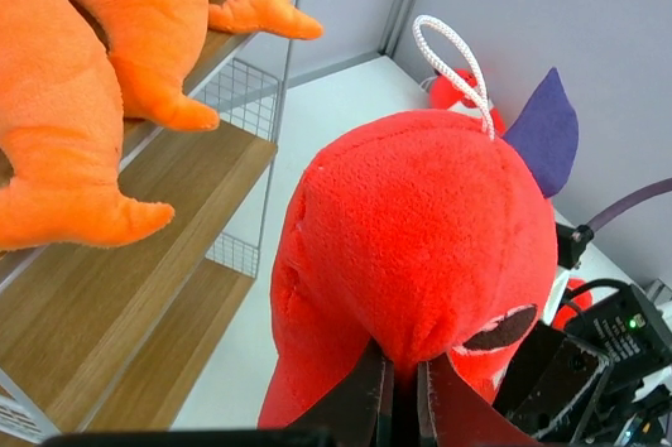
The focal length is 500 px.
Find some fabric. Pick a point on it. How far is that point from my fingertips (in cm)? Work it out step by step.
Where the fingertips would meet: at (406, 344), depth ≈ 14.9 cm
Fabric: at (56, 87), depth ≈ 15.5 cm
Ahead = object depth − fingertip depth = 15.5 − 14.9 = 0.6 cm
Right of the fingertips ≈ -11.1 cm
Down from the fingertips ≈ -8.1 cm
Distance = √(ahead² + right² + down²) = √(0.6² + (-11.1)² + (-8.1)²) = 13.8 cm
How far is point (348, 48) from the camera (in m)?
0.962
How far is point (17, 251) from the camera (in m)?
0.176
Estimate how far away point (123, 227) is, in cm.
17.7
